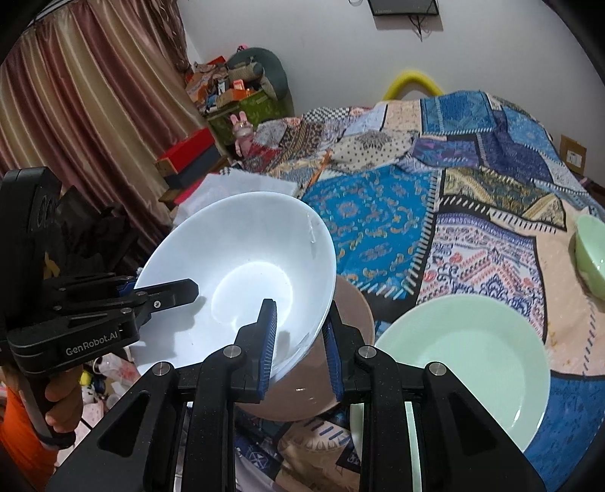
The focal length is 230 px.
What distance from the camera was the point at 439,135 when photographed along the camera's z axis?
1.709 ft

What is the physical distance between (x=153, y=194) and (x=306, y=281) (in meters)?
1.549

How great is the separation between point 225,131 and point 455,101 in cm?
139.4

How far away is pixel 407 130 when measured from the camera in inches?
22.78

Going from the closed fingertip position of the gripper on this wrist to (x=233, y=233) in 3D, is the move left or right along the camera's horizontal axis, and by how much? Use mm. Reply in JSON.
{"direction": "left", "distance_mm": 46}

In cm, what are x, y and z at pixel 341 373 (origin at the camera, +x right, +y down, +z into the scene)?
(1.5, 4.1, 7.0)

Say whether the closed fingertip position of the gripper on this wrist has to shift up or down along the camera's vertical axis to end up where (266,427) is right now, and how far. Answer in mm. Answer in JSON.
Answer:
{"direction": "down", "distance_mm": 130}

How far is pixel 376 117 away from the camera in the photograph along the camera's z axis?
660mm

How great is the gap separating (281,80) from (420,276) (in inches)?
62.98

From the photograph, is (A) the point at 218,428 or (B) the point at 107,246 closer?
(A) the point at 218,428

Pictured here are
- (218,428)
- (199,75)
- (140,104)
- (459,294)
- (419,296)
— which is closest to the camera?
(218,428)

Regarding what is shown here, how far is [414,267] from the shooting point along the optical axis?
0.768ft

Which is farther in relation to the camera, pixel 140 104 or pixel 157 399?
pixel 140 104

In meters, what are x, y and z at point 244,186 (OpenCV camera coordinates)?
(-0.161, -0.203, 0.704)

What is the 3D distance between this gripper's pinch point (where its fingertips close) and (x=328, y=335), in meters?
0.039

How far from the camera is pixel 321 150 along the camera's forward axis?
0.840 meters

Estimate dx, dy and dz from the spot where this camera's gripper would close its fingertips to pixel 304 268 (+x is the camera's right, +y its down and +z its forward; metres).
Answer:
(0.004, -0.027, 0.009)

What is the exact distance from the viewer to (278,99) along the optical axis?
1370 millimetres

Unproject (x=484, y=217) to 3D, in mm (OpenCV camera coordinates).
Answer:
(250, -45, 233)

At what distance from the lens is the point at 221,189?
738mm

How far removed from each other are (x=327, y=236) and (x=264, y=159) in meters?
0.867

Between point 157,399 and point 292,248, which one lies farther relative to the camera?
point 292,248

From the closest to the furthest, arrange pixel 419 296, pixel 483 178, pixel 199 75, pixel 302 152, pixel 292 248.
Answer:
pixel 292 248 → pixel 419 296 → pixel 483 178 → pixel 302 152 → pixel 199 75

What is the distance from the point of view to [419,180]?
0.325 metres

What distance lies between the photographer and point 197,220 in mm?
161

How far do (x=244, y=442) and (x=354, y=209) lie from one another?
33.6cm

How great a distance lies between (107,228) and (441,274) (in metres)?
1.346
